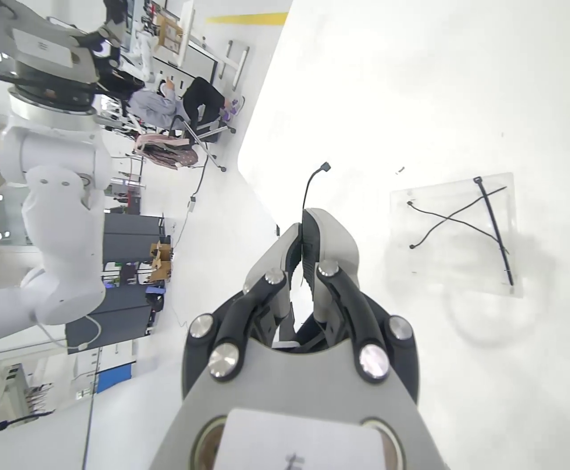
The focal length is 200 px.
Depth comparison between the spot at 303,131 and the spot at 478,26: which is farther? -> The spot at 303,131.
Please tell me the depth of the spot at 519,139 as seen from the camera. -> About 17.3 cm.
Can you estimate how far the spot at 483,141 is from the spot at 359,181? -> About 13.6 cm.
